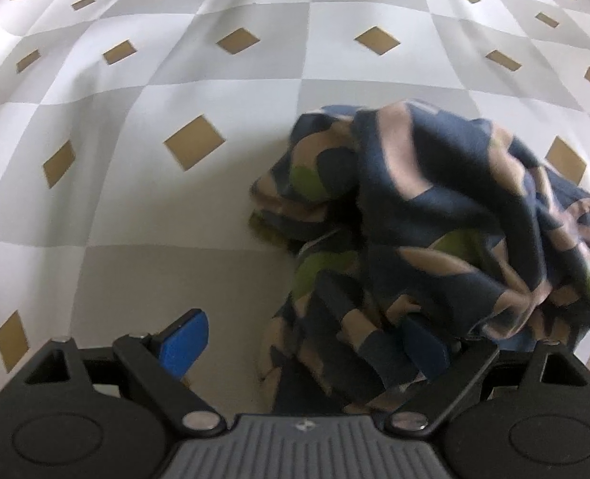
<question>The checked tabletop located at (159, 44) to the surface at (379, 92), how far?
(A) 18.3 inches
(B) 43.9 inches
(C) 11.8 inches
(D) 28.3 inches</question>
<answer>C</answer>
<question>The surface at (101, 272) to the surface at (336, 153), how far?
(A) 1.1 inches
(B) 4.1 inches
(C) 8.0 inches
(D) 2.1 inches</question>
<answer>C</answer>
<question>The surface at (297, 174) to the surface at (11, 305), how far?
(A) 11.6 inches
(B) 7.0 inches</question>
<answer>A</answer>
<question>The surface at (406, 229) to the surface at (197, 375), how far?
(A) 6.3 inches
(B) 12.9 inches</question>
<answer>A</answer>
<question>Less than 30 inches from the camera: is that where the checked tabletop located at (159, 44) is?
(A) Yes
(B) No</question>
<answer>A</answer>
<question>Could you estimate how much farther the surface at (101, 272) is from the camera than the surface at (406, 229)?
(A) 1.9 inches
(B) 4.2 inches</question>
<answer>B</answer>
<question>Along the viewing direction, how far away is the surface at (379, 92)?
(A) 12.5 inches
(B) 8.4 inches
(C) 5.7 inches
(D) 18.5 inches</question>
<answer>A</answer>
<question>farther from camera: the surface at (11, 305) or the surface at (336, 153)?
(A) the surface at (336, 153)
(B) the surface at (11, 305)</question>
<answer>B</answer>
